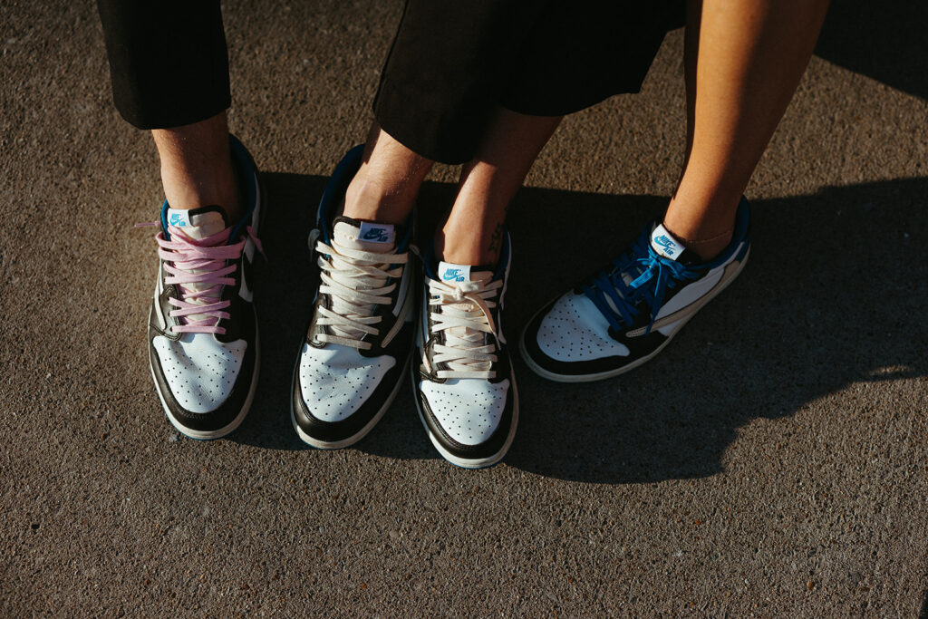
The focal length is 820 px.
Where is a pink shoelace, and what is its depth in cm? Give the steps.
Position in the image: (207, 275)
Endpoints: (197, 333), (203, 238)
Size in the image = sqrt((203 - 197)^2 + (333 - 238)^2) = 95 px
Physical size: about 8.5 cm
Distance = focal length * physical size / size in the image = 820 * 8.5 / 95 = 73.4 cm
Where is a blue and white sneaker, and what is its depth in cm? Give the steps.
Position in the image: (352, 322)
Endpoints: (338, 448), (362, 147)
Size in the image = sqrt((362 - 338)^2 + (448 - 147)^2) = 302 px
Physical size: about 27.5 cm
Distance = focal length * physical size / size in the image = 820 * 27.5 / 302 = 74.7 cm
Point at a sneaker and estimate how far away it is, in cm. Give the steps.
Position in the image: (207, 312)
Endpoints: (196, 437), (232, 140)
Size in the image = sqrt((232 - 196)^2 + (437 - 140)^2) = 299 px
Physical size: about 27.4 cm
Distance = focal length * physical size / size in the image = 820 * 27.4 / 299 = 75.1 cm
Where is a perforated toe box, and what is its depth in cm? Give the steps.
Position in the image: (199, 370)
Endpoints: (158, 356), (236, 379)
Size in the image = sqrt((236 - 158)^2 + (379 - 356)^2) = 81 px
Physical size: about 7.4 cm
Distance = focal length * physical size / size in the image = 820 * 7.4 / 81 = 74.9 cm
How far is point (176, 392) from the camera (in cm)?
74.6
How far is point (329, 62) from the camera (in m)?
0.882
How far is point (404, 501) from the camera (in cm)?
77.4
